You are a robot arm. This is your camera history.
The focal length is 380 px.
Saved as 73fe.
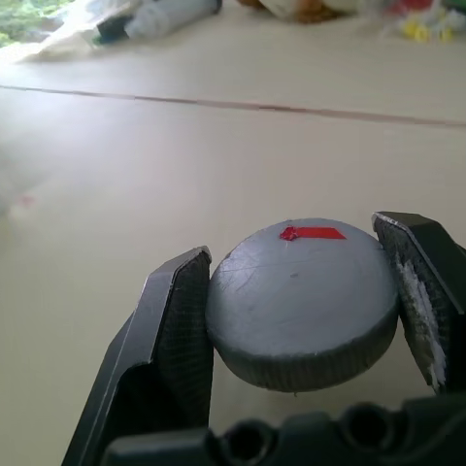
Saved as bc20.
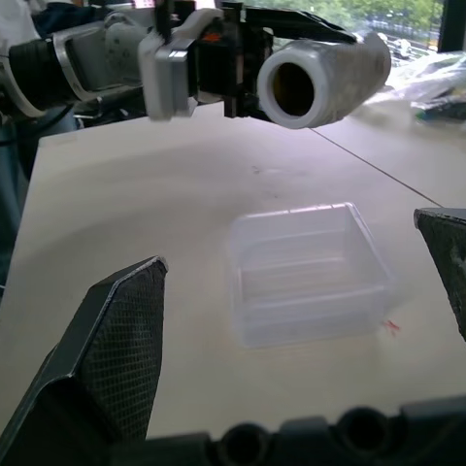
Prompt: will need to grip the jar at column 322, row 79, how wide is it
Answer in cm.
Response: 4.4cm

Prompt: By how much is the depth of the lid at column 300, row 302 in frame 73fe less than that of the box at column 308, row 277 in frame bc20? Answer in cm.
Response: 20.7cm

